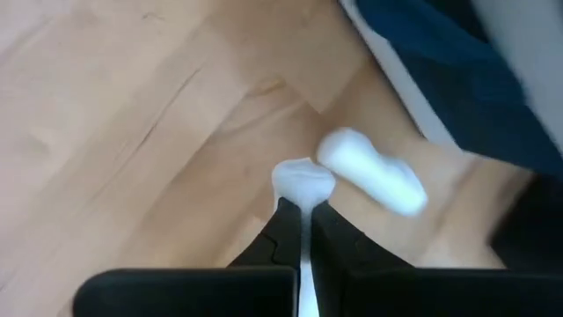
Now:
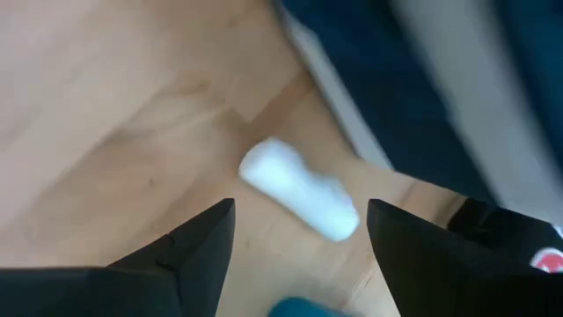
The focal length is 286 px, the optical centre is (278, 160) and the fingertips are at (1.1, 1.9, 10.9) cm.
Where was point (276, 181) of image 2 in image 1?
[352, 164]
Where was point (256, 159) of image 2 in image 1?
[334, 147]
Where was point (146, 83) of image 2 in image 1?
[234, 88]
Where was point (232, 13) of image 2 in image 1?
[303, 12]
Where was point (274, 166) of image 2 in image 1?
[350, 153]
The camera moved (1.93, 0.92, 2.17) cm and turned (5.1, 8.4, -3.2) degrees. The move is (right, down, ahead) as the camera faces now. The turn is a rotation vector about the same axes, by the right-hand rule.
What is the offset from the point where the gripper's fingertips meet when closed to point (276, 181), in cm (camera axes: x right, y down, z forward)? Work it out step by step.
Match in image 1: (352, 164)
Lens distortion: small
Corrected for the turn = (352, 164) rotated by (-5.1, -8.4, 3.2) degrees = (308, 192)
Parallax in x = 308 - 276 = 32 px
Pixels from centre = 308 - 278 = 30 px
Depth = (focal length · move right - pixels from centre · move ahead) / parallax = (286 · 1.93 - 30 · 2.17) / 32 = (551.98 - 65.1) / 32 = 486.88 / 32 = 15.2 cm
Right of the camera = (x - centre x) · depth / focal length = (276 - 278) · 15.2 / 286 = -0.1 cm
Down from the camera = (y - centre y) · depth / focal length = (181 - 160) · 15.2 / 286 = 1.1 cm
Offset = (right, down, depth) - fingertips = (-0.1, 1.1, 15.2) - (1.1, 1.9, 10.9) = (-1.2, -0.8, 4.3) cm
Between the fingers? no
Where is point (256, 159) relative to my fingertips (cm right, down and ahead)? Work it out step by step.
Match in image 1: (334, 147)
Lens distortion: small
Corrected for the turn = (334, 147) rotated by (-5.1, -8.4, 3.2) degrees = (291, 174)
Parallax in x = 291 - 256 = 35 px
Pixels from centre = 291 - 278 = 13 px
Depth = (focal length · move right - pixels from centre · move ahead) / parallax = (286 · 1.93 - 13 · 2.17) / 35 = (551.98 - 28.21) / 35 = 523.77 / 35 = 15.0 cm
Right of the camera = (x - centre x) · depth / focal length = (256 - 278) · 15.0 / 286 = -1.2 cm
Down from the camera = (y - centre y) · depth / focal length = (159 - 160) · 15.0 / 286 = -0.1 cm
Offset = (right, down, depth) - fingertips = (-1.2, -0.1, 15.0) - (1.1, 1.9, 10.9) = (-2.3, -2.0, 4.1) cm
Between the fingers? no
